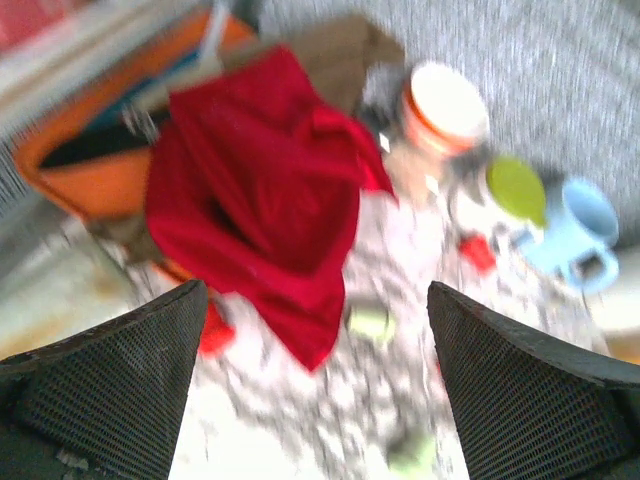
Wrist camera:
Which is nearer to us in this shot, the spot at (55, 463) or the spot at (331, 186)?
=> The spot at (55, 463).
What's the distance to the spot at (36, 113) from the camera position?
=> 33.1 centimeters.
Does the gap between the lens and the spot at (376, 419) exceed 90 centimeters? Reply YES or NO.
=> NO.
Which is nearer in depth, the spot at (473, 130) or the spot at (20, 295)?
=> The spot at (20, 295).
